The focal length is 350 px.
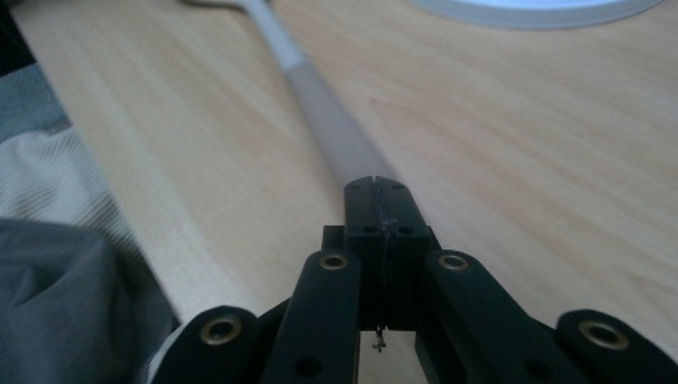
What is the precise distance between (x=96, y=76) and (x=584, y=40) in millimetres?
288

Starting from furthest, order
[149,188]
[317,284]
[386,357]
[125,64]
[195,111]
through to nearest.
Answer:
[125,64] → [195,111] → [149,188] → [386,357] → [317,284]

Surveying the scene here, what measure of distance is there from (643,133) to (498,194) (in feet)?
0.248

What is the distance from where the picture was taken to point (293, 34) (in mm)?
220

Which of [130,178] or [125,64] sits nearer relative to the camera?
[130,178]

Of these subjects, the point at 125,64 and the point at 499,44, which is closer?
the point at 499,44

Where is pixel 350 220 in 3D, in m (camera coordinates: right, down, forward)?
(0.003, 0.007, 0.083)

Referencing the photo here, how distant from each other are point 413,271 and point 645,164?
0.132m

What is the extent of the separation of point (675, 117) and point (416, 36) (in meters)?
0.132

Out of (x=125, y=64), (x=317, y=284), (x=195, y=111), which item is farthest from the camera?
(x=125, y=64)

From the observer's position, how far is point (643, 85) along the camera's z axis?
0.169 metres

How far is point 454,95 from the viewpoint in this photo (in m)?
0.176

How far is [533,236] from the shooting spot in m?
0.130

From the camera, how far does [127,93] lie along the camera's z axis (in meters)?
0.202

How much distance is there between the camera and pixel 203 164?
0.165 m

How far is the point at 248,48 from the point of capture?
21.5 centimetres

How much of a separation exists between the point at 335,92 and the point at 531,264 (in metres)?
0.123

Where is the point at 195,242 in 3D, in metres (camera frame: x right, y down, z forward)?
(-0.058, 0.021, 0.141)

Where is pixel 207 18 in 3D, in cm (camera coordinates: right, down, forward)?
(-9.2, -12.1, 24.2)

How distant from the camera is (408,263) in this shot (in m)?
0.078

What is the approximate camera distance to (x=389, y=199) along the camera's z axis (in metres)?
0.092

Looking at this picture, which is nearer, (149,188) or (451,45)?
(149,188)

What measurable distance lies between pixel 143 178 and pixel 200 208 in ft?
0.123
